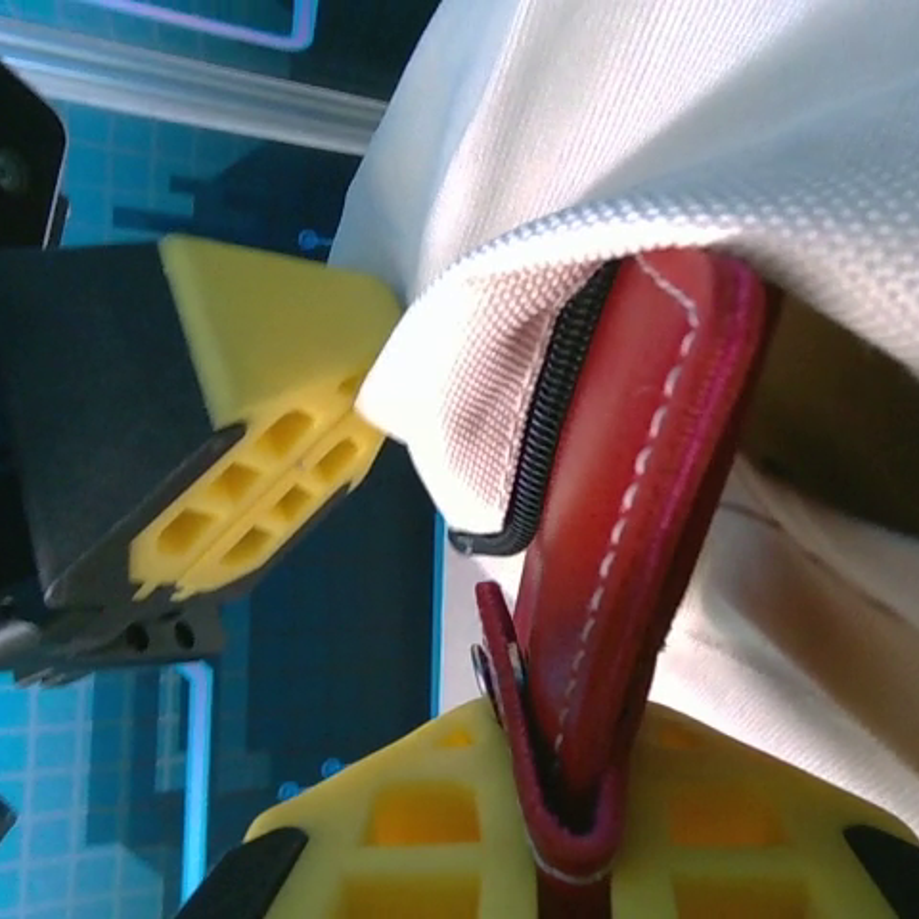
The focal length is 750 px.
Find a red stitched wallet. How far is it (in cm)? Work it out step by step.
Position in the image: (627, 479)
Opposite edges: (524, 811), (683, 249)
Span in the image = sqrt((683 - 524)^2 + (811 - 249)^2) = 584 px
Real span: about 4.6 cm
Depth = focal length * real span / span in the image = 750 * 4.6 / 584 = 5.9 cm
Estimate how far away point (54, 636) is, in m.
0.117
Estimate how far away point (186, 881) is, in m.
0.677
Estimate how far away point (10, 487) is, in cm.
11.9
